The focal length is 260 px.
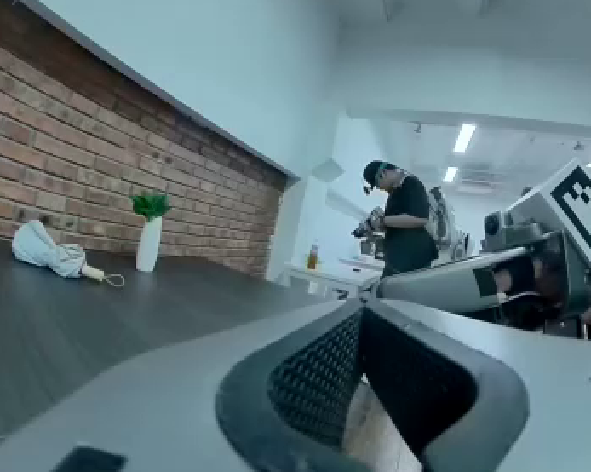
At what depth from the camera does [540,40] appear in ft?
3.779

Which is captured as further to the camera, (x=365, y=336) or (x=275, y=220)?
(x=275, y=220)

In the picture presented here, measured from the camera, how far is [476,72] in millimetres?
1479

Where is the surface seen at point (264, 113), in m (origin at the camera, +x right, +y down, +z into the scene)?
(-0.219, -0.749, 1.515)

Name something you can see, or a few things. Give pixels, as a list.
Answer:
- umbrella [51, 249]

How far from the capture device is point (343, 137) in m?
2.136

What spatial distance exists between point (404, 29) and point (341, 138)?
1.294 metres

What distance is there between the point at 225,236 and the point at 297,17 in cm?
161.4

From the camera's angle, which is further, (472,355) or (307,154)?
(307,154)

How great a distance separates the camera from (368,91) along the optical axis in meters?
1.930

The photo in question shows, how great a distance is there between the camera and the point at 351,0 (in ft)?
5.798

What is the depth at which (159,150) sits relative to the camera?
1134 mm

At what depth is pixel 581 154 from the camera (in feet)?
8.259

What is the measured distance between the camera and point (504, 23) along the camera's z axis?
51.48 inches

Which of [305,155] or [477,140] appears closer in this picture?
[305,155]

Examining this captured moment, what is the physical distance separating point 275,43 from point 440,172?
15.407ft

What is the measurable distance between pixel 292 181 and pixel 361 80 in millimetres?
1112

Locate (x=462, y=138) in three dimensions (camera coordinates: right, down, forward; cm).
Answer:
(269.7, -153.2, 339.3)
